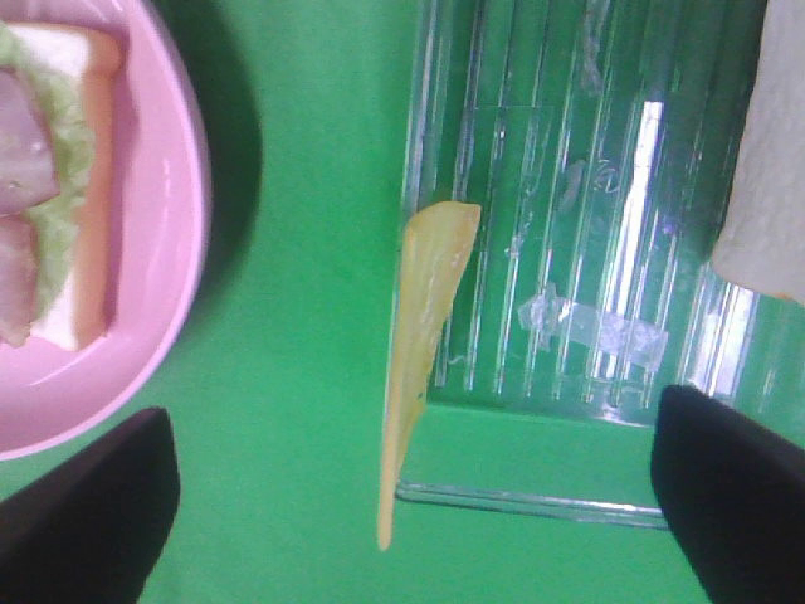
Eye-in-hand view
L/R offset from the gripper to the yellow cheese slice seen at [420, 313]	Right: 0.7 cm
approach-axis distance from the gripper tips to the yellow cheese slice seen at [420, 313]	6.7 cm
